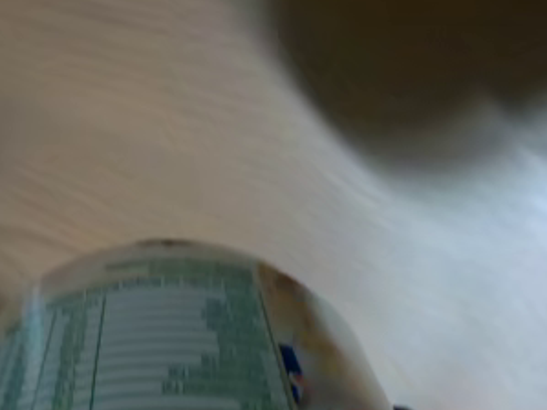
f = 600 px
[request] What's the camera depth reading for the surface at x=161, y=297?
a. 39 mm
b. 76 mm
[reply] b. 76 mm
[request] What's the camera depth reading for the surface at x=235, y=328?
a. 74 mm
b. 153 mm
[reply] a. 74 mm
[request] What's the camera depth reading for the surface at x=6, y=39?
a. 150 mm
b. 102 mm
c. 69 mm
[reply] a. 150 mm
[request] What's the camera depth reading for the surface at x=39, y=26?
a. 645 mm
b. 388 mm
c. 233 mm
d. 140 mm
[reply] d. 140 mm
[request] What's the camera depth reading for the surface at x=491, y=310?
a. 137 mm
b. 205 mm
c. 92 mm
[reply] a. 137 mm
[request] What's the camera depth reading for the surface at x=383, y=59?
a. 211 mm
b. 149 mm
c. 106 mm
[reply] c. 106 mm
